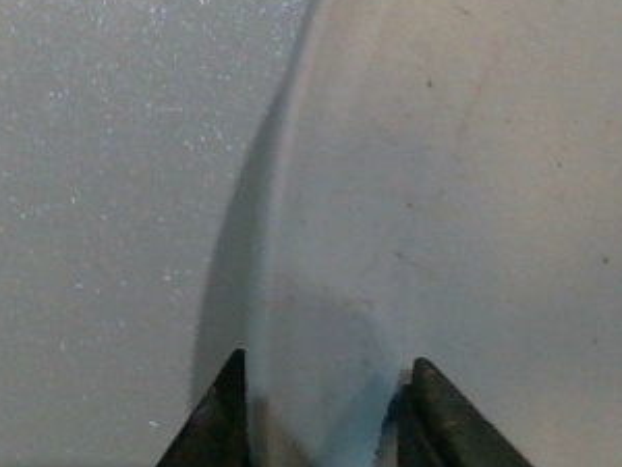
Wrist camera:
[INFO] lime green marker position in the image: Lime green marker not found.
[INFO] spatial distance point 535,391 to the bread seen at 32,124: No bread in view.
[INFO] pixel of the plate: 579,100
